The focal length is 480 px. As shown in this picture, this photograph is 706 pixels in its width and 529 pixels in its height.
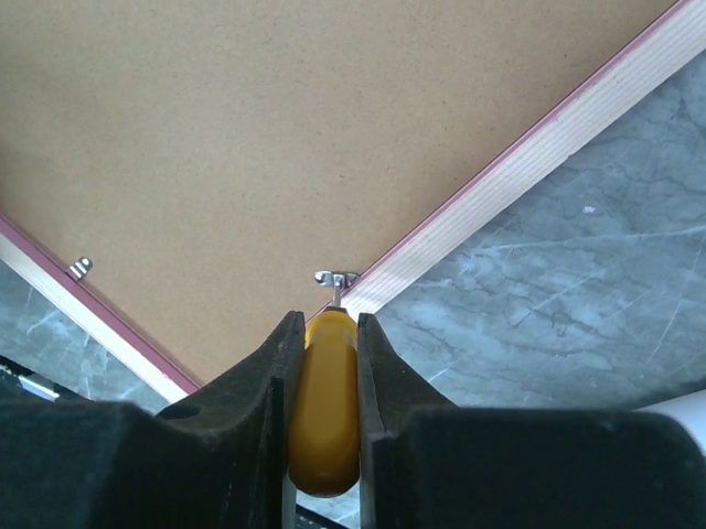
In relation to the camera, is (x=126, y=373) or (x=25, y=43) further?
(x=126, y=373)

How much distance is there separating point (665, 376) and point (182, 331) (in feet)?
0.795

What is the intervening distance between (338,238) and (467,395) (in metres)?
0.109

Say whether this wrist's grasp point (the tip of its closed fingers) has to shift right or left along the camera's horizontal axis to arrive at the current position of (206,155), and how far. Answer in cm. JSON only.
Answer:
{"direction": "left", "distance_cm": 5.9}

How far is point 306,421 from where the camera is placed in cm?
9.7

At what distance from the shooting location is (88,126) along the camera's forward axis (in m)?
0.221

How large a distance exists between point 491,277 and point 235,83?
0.140 m

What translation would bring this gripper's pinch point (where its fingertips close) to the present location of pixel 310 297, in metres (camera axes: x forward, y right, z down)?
(0.083, -0.014, -0.002)

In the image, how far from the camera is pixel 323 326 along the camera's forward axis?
134mm

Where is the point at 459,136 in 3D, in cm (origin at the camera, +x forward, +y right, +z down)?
(18.7, 4.2, -5.0)

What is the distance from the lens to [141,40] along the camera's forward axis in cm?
20.2

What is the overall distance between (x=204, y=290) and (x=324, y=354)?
145 millimetres

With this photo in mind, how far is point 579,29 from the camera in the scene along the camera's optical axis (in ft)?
0.549

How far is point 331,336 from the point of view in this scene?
12.7 cm

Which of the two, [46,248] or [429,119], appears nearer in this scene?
[429,119]

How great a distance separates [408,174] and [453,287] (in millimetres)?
60

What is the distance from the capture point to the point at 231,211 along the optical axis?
0.728ft

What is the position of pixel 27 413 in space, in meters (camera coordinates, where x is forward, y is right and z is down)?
(0.034, -0.023, 0.011)

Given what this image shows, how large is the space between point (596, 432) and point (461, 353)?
0.213 metres

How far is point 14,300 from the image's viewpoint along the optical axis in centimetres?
29.5

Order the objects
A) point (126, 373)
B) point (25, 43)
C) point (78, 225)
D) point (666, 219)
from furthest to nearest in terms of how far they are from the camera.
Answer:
1. point (126, 373)
2. point (78, 225)
3. point (25, 43)
4. point (666, 219)

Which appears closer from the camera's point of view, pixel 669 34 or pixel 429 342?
pixel 669 34

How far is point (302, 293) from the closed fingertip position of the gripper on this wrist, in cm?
8.5

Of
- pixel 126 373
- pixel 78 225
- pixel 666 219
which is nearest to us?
pixel 666 219

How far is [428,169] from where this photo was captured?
19.5 centimetres

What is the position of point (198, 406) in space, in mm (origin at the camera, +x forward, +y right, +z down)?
(75, -24, 22)

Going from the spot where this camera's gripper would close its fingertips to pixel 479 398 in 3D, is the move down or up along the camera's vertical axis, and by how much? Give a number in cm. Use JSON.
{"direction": "down", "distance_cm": 5.2}
